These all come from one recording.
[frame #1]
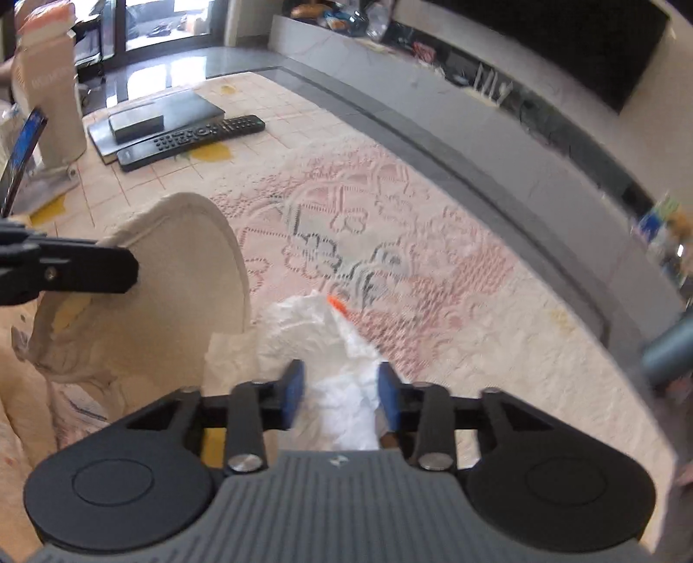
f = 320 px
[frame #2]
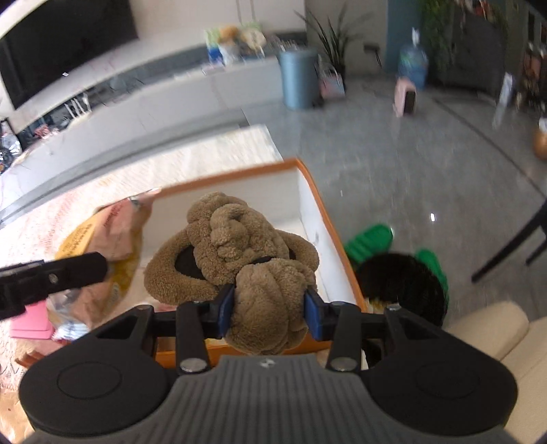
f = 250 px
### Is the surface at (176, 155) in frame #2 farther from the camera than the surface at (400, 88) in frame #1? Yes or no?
no

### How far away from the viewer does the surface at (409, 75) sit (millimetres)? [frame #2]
1638

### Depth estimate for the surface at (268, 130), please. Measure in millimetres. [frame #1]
428

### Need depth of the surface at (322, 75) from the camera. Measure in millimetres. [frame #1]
1758

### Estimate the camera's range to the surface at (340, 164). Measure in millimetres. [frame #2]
1131

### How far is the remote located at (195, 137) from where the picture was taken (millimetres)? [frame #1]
368

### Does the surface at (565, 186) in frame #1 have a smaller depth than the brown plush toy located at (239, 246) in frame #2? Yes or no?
no

